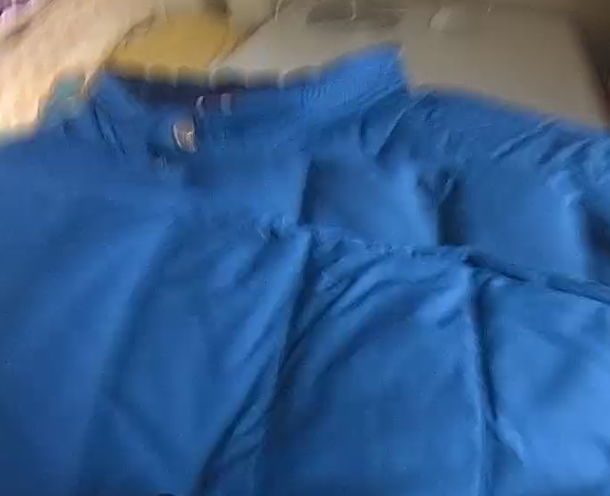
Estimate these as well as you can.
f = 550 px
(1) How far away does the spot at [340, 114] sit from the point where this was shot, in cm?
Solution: 24.3 centimetres
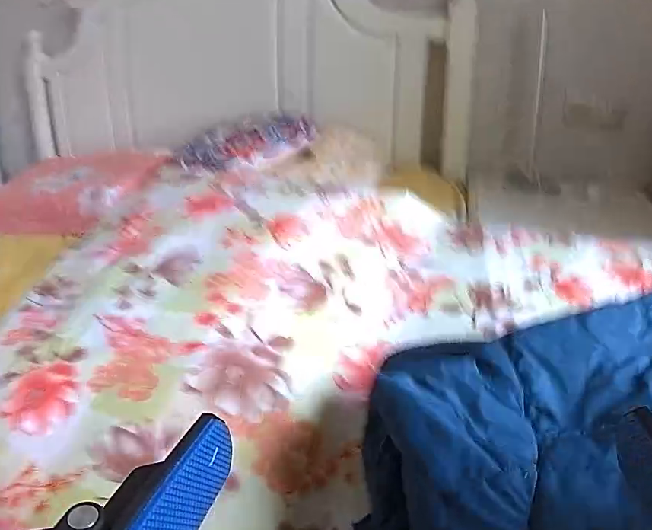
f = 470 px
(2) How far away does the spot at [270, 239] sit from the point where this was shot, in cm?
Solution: 45.8 centimetres
